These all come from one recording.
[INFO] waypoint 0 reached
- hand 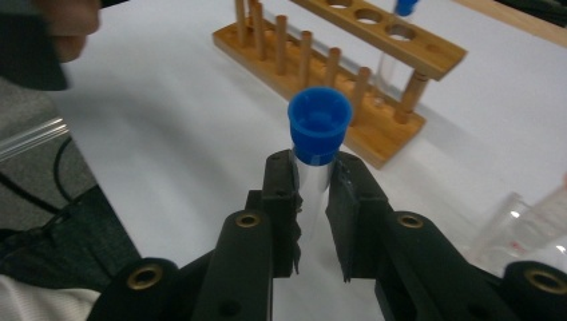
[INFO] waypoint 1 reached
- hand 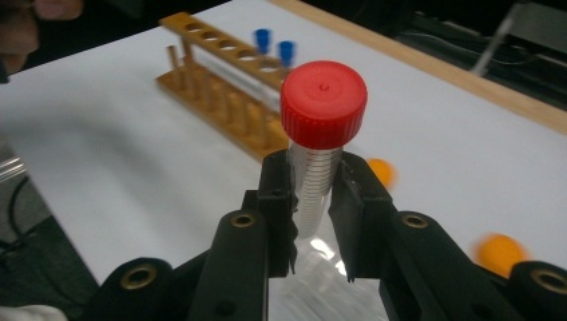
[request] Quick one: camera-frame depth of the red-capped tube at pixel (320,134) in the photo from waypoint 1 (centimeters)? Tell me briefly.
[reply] I'd estimate 6.0 cm.
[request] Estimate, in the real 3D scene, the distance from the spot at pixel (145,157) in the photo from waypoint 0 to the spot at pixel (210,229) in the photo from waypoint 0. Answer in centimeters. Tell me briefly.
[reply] My estimate is 9.1 cm.
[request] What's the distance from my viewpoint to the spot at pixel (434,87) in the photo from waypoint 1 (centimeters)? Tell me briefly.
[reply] It's about 43.9 cm away.
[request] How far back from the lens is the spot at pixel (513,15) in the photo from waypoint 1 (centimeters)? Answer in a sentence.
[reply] The spot at pixel (513,15) in the photo from waypoint 1 sits about 134.9 cm away.
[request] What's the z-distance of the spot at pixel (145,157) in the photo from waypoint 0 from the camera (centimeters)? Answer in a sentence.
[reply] The spot at pixel (145,157) in the photo from waypoint 0 sits about 24.9 cm away.
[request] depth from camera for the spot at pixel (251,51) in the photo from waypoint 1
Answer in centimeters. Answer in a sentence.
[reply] The spot at pixel (251,51) in the photo from waypoint 1 sits about 32.0 cm away.
